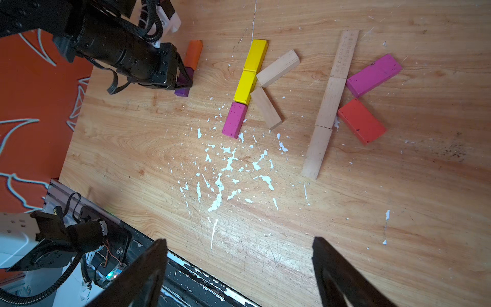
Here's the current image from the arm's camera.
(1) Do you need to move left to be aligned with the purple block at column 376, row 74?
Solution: Nope
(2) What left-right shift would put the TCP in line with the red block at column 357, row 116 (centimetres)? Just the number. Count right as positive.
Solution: 16.6
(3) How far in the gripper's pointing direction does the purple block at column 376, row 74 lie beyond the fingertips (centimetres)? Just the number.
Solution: 20.7
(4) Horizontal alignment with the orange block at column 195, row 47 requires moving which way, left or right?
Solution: left
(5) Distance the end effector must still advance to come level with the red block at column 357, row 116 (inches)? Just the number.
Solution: 7.1
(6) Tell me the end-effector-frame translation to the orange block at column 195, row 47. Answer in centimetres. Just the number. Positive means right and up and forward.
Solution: [-10.8, 10.8, 38.5]
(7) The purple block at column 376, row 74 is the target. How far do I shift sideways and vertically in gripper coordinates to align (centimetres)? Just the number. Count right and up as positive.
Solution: [19.4, 6.9]
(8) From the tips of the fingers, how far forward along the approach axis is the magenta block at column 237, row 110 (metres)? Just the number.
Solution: 0.258
